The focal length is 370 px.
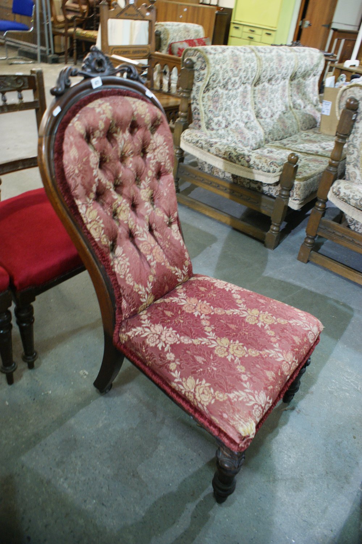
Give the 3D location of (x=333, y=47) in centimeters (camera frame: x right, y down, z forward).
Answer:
(245, -359, 599)

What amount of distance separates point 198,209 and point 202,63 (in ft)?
2.99

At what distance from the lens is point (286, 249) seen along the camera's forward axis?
7.94ft

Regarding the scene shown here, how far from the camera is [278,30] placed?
18.1 feet

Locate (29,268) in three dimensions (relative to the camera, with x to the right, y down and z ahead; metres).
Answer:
(-0.48, -0.01, 1.18)

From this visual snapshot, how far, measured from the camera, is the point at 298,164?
2508mm

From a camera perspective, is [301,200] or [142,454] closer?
[142,454]

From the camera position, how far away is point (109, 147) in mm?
1025

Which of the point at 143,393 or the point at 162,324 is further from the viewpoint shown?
the point at 143,393

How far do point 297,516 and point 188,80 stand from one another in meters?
2.32

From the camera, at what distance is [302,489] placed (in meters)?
1.18

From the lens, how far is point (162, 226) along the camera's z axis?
4.06 ft

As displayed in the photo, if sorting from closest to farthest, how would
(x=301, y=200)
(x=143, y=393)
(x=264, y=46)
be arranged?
1. (x=143, y=393)
2. (x=301, y=200)
3. (x=264, y=46)

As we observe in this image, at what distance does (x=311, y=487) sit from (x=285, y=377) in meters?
0.44

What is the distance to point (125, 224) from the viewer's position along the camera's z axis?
43.9 inches

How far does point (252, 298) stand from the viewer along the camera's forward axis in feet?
4.13

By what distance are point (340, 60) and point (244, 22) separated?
1.82 meters

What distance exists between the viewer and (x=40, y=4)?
19.9 feet

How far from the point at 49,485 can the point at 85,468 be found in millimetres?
111

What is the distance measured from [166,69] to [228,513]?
3.34m

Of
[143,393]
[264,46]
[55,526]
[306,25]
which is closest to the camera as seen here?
[55,526]

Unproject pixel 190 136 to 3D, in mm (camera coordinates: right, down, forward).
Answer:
(64, -897, 2480)

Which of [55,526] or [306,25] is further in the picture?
[306,25]
